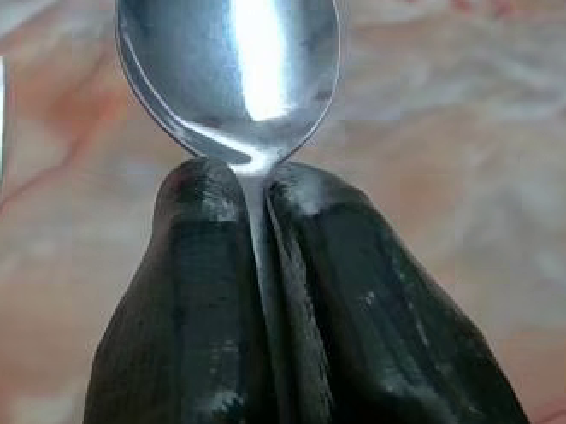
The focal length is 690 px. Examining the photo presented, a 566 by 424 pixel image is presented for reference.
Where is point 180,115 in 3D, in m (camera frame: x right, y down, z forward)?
(-0.018, -0.017, 0.119)

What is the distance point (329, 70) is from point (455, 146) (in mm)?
106

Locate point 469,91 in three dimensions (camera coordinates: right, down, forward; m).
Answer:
(0.064, -0.043, 0.248)

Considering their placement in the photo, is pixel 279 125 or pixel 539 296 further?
pixel 539 296

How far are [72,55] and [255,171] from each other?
4.85 inches

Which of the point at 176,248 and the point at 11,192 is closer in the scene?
the point at 176,248

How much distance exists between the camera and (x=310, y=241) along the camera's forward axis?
0.08 m

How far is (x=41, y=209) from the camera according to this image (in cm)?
16.8

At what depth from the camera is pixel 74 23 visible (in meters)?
0.23

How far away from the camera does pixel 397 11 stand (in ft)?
0.92

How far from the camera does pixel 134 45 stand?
4.61 inches

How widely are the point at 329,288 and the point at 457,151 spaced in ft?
0.53

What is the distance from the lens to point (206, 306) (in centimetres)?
6.5

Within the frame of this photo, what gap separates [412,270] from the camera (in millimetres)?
74

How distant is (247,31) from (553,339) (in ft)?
0.36

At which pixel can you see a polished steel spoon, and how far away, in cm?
(228, 24), 12.0 cm

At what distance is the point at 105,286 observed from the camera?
6.17 inches

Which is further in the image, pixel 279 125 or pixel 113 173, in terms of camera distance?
pixel 113 173
